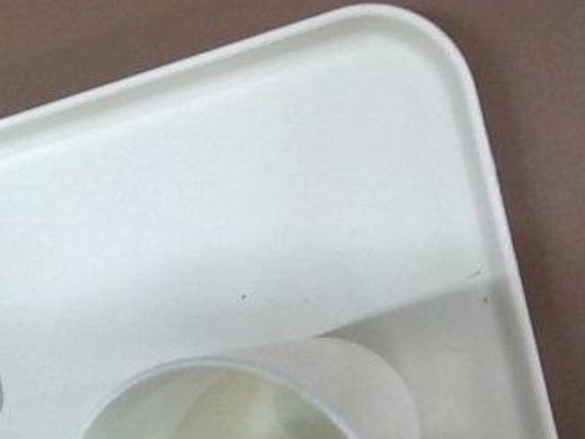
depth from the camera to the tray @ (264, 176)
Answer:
229 millimeters
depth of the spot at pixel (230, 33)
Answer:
236 millimeters
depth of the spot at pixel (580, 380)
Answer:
199 millimeters
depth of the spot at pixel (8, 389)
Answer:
265 millimeters
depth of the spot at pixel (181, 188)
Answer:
239 millimeters
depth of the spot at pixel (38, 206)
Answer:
259 millimeters
